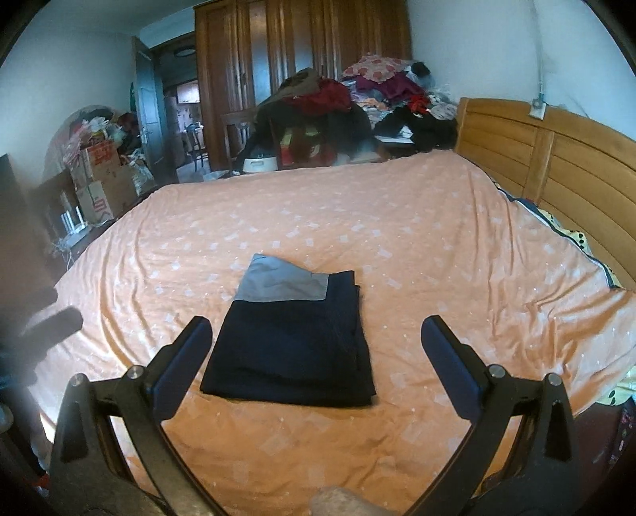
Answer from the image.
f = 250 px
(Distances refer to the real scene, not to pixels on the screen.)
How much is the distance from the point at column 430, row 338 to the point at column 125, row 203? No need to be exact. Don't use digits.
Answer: Two hundred eighteen centimetres
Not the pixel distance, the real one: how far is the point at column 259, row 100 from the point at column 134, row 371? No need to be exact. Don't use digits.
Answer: Two hundred twenty-three centimetres
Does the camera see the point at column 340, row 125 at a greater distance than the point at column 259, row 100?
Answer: No
